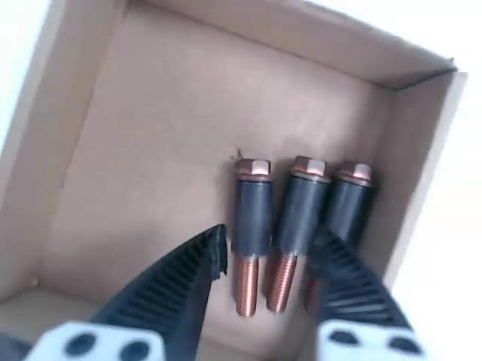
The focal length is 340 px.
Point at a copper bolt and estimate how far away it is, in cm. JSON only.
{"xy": [246, 297], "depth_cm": 16.2}
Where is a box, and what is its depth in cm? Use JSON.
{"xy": [144, 94], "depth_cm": 16.3}
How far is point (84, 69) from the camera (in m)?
0.155
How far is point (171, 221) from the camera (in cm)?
16.6
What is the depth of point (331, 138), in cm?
16.4
